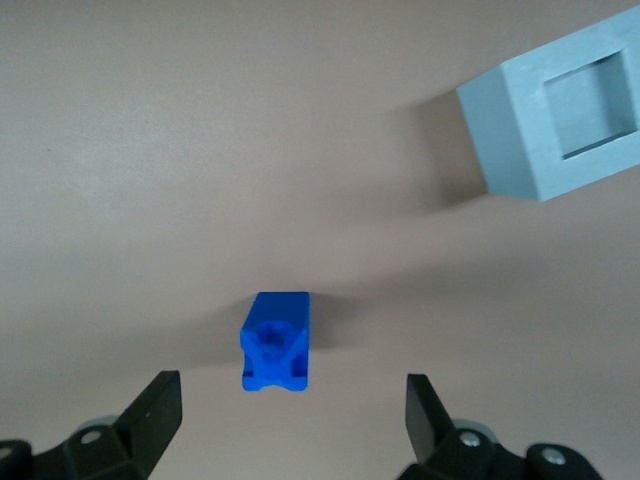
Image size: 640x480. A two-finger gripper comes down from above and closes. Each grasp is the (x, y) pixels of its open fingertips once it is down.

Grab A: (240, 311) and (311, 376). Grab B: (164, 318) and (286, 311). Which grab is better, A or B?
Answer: A

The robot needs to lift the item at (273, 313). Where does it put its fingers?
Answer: [[232, 345], [322, 343]]

